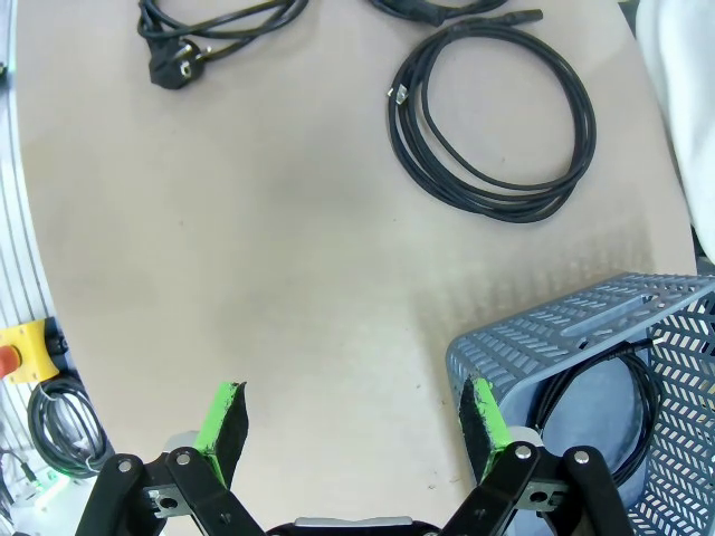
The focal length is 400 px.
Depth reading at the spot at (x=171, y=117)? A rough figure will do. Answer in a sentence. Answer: Measured from the camera, the spot at (x=171, y=117) is 27 cm away.
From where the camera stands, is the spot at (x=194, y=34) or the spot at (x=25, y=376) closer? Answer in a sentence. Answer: Looking at the spot at (x=194, y=34) and the spot at (x=25, y=376), the camera sits closer to the spot at (x=194, y=34).
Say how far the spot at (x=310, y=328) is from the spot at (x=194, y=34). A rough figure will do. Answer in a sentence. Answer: The segment joining the spot at (x=310, y=328) and the spot at (x=194, y=34) has a length of 24 cm.
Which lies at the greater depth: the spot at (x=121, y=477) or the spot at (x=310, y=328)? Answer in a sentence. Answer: Comparing the spot at (x=310, y=328) and the spot at (x=121, y=477), the more distant object is the spot at (x=310, y=328).
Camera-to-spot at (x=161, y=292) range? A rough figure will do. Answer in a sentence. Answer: The camera is separated from the spot at (x=161, y=292) by 29 cm.
